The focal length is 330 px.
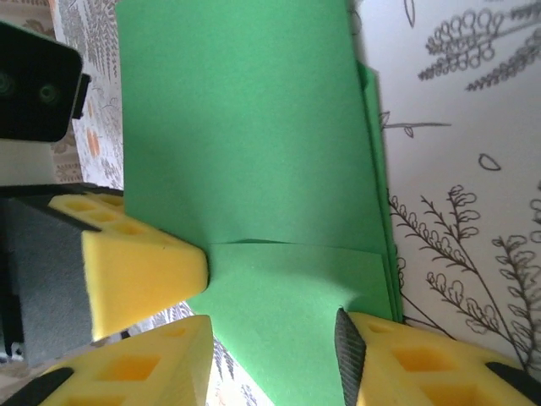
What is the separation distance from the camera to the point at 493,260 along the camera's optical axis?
0.064m

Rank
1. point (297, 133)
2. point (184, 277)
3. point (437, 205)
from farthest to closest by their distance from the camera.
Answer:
point (184, 277), point (297, 133), point (437, 205)

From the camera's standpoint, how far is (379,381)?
0.066 meters

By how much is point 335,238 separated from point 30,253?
0.326ft

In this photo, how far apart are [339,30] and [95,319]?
10.9cm

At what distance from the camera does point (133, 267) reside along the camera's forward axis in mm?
108

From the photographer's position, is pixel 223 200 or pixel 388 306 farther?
pixel 223 200

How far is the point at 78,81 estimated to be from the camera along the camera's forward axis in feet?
0.480

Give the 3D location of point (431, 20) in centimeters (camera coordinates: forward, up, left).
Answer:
(6.5, 3.6, -3.1)

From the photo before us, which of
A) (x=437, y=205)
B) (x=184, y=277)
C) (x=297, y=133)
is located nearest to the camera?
(x=437, y=205)

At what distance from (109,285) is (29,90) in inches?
3.46

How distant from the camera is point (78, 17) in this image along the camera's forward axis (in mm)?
330

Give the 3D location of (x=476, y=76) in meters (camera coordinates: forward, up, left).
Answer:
(0.060, 0.023, -0.038)

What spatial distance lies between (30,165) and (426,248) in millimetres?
156

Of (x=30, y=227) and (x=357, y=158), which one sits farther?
(x=30, y=227)

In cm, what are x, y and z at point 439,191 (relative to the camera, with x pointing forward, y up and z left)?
(7.0, 0.2, -3.6)

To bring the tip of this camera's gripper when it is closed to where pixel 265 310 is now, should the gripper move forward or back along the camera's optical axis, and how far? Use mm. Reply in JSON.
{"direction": "forward", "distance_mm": 26}

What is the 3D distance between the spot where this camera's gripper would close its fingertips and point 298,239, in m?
0.026

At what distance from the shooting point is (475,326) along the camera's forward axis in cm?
7.0

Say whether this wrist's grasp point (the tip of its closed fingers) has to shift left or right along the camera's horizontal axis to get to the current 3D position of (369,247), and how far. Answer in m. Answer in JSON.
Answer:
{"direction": "right", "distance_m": 0.024}

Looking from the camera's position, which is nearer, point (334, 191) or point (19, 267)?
point (334, 191)

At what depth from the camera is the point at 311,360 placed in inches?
4.32

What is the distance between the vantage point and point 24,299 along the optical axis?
111 millimetres

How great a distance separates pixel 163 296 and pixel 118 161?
237 millimetres

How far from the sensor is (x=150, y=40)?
0.134 meters

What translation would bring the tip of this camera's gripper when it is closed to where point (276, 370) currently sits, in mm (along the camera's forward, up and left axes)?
(34, -29, 0)

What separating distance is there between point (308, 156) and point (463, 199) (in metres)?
0.040
